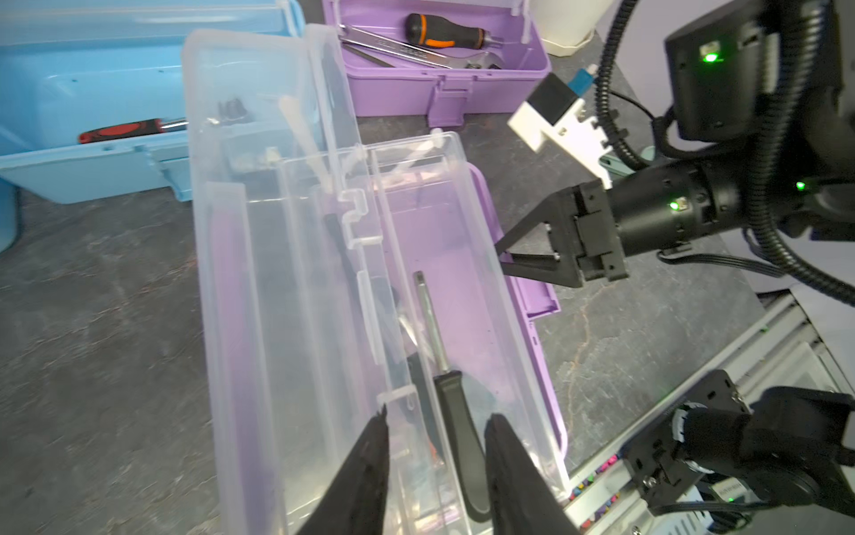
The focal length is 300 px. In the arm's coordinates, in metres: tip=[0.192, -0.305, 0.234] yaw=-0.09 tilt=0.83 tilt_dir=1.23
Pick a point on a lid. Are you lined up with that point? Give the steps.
Lid: pixel (156, 19)
Going straight down, the gripper lands at: (372, 391)
Error right in the image ≈ -0.233 m
Error up in the image ≈ 0.325 m
Image right, in the arm's axes = (cos(yaw), sin(yaw)) = (cos(-0.09), sin(-0.09)) = (0.996, -0.090)
Image up, in the arm's axes = (-sin(yaw), cos(yaw)) = (0.090, 0.996)
Move = error right × image right + error up × image up = -0.233 × (0.996, -0.090) + 0.325 × (0.090, 0.996) = (-0.203, 0.345) m
New position = tip + move = (0.192, -0.305) + (-0.203, 0.345) = (-0.011, 0.040) m
Distance to move = √((-0.203)² + 0.345²) = 0.400 m
Lined up (within 0.02 m)? 0.400 ≥ 0.02, so no
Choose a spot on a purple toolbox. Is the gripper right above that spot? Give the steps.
Purple toolbox: pixel (411, 88)
Going straight down, the gripper lands at: (372, 391)
Error right in the image ≈ 0.023 m
Error up in the image ≈ 0.309 m
Image right, in the arm's axes = (cos(yaw), sin(yaw)) = (cos(-0.09), sin(-0.09)) = (0.996, -0.090)
Image up, in the arm's axes = (-sin(yaw), cos(yaw)) = (0.090, 0.996)
Move = error right × image right + error up × image up = 0.023 × (0.996, -0.090) + 0.309 × (0.090, 0.996) = (0.051, 0.306) m
New position = tip + move = (0.192, -0.305) + (0.051, 0.306) = (0.243, 0.001) m
Distance to move = √(0.051² + 0.306²) = 0.310 m
Lined up (within 0.02 m)? 0.310 ≥ 0.02, so no
